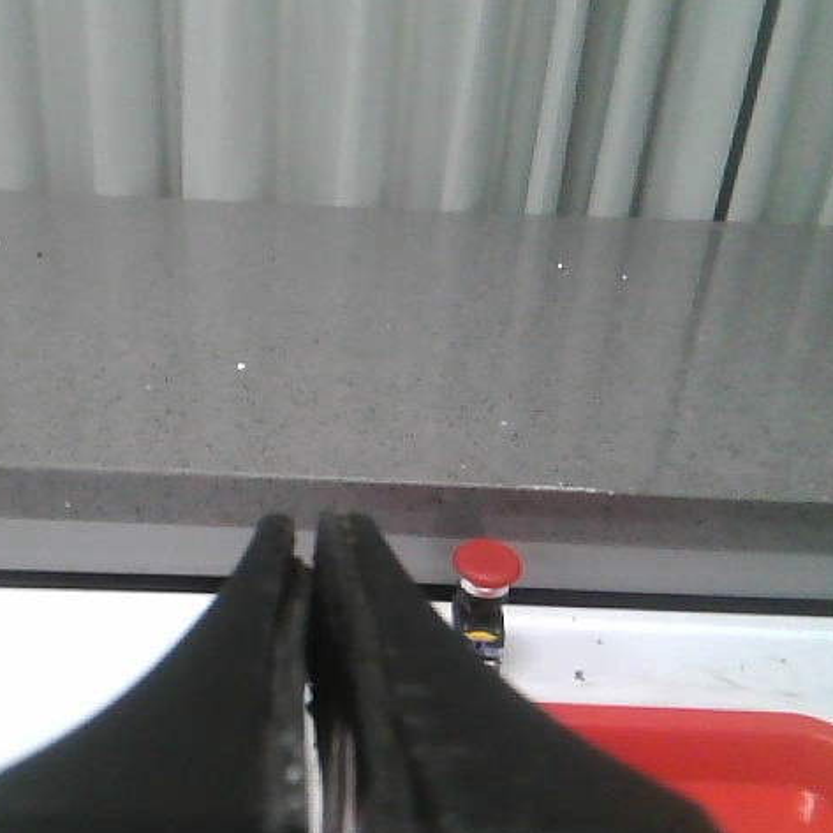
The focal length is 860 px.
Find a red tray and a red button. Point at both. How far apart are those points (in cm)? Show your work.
Red tray: at (774, 775), depth ≈ 44.7 cm
Red button: at (488, 564), depth ≈ 49.1 cm
Difference in the image plane ≈ 16.9 cm
Depth difference = 49.1 − 44.7 = 4.4 cm
Straight-line distance = √(difference in the image plane² + depth difference²) = √(16.9² + 4.4²) = 17.5 cm
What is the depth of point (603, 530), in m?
0.542
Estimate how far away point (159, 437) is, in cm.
56.6
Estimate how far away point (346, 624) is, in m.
0.094
